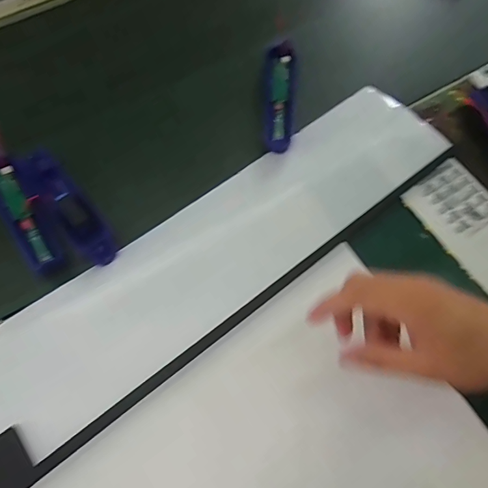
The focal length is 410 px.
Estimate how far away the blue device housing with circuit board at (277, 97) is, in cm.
49.8
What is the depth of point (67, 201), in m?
0.42
